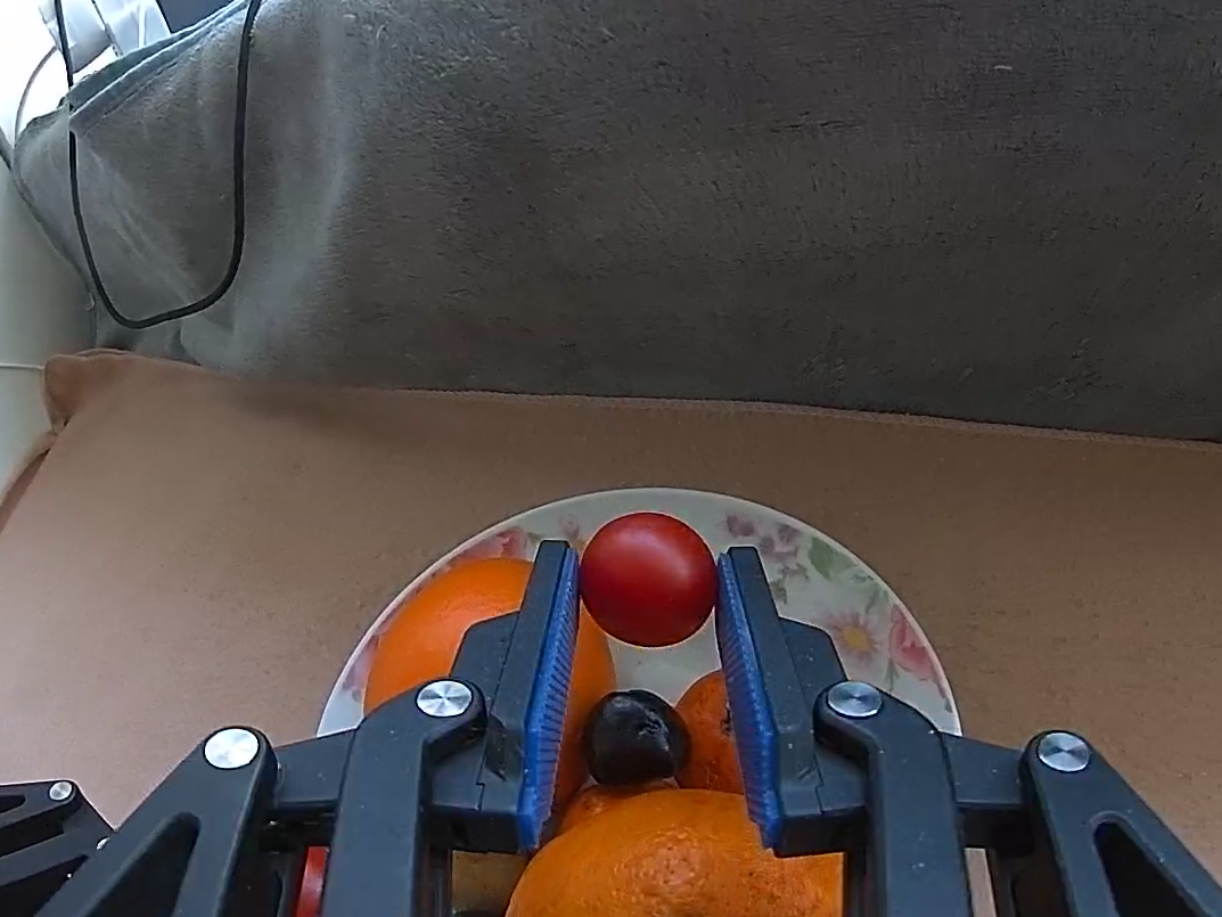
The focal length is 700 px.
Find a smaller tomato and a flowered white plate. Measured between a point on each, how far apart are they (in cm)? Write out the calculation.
Smaller tomato: pixel (649, 571), depth ≈ 11.3 cm
Flowered white plate: pixel (820, 581), depth ≈ 18.0 cm
Difference across the image ≈ 5.2 cm
Depth difference = 18.0 - 11.3 = 6.7 cm
Distance = √(difference across the image² + depth difference²) = √(5.2² + 6.7²) = 8.5 cm
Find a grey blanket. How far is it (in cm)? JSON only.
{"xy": [1042, 128], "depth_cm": 13.1}
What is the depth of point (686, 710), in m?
0.160
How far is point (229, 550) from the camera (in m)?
0.280
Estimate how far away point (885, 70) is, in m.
0.135
